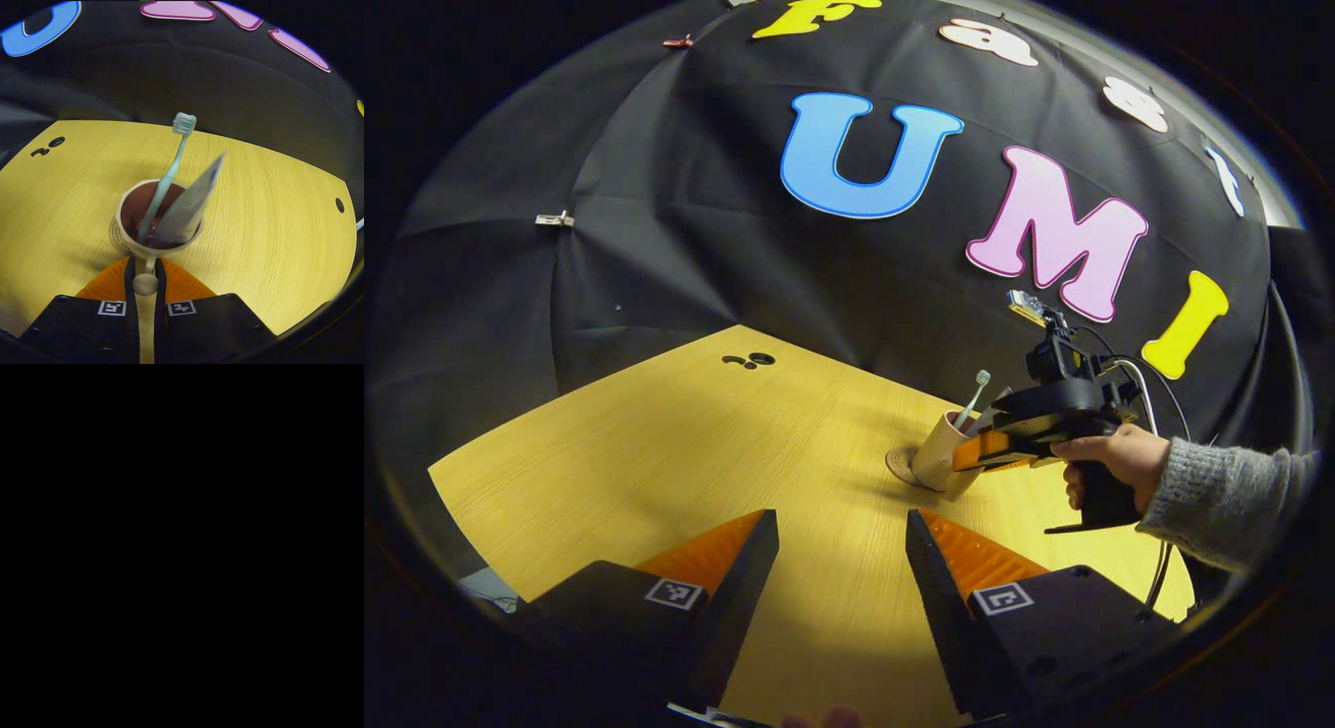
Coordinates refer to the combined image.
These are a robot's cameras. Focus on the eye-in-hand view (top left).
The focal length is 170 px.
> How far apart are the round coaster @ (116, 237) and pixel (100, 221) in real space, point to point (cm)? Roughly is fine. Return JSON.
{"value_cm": 4}
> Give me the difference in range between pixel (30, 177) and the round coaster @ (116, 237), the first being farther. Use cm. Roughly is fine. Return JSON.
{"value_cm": 4}
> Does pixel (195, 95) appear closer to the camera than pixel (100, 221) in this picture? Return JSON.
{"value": false}
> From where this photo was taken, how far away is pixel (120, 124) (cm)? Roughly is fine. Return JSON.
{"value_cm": 36}
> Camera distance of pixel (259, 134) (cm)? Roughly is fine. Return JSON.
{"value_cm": 33}
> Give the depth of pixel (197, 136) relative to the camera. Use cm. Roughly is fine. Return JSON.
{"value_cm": 35}
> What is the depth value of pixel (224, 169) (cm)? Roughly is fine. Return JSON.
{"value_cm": 30}
